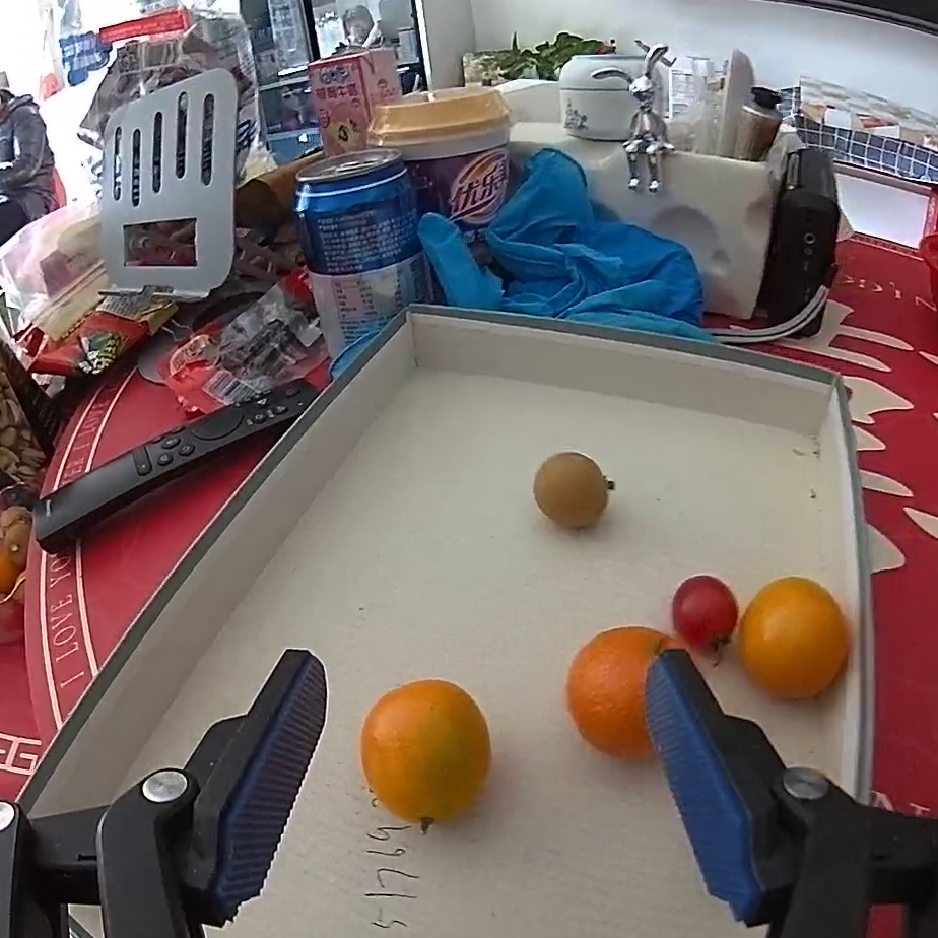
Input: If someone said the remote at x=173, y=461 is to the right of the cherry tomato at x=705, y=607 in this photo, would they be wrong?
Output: Yes
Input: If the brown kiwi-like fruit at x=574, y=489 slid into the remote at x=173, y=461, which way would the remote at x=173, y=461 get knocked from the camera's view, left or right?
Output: Left
